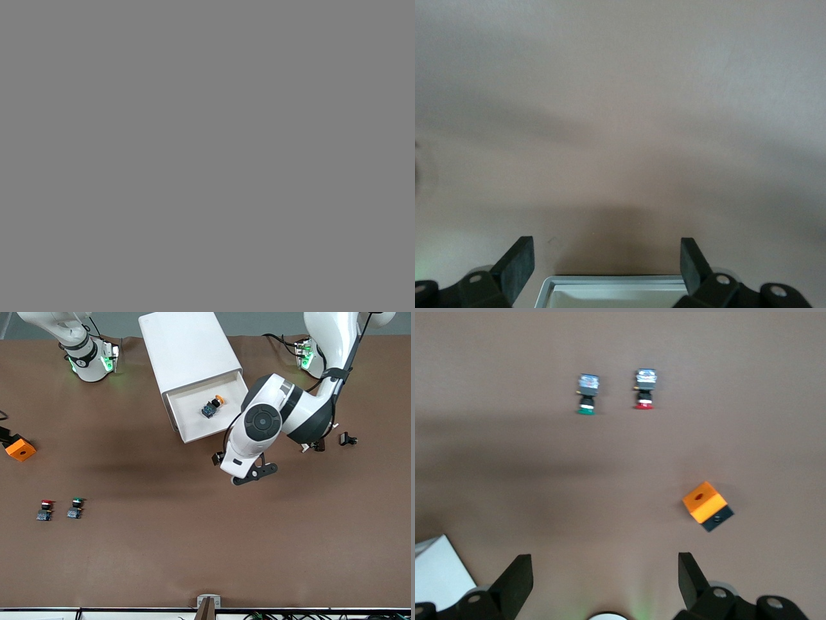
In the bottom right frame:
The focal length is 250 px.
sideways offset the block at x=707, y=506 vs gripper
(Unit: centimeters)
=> 19.2 cm to the right
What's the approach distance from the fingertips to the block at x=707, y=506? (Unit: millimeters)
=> about 350 mm
